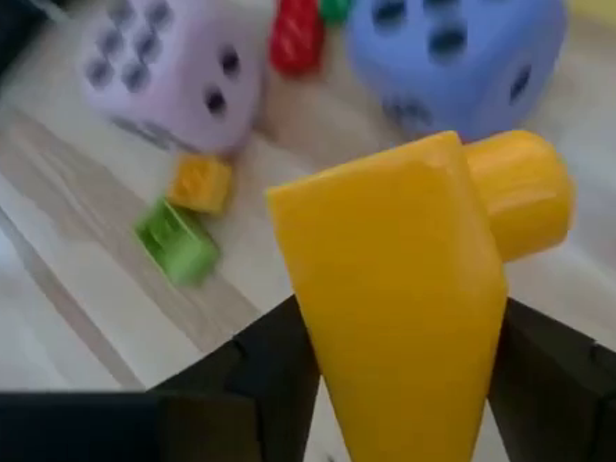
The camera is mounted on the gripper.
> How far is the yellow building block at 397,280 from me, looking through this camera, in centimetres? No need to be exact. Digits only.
8
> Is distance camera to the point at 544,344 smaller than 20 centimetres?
yes
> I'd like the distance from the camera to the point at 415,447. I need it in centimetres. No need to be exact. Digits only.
9
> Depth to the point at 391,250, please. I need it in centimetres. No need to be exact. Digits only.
8
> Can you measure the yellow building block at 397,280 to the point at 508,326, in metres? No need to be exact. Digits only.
0.02
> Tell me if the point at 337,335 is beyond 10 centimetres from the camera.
no
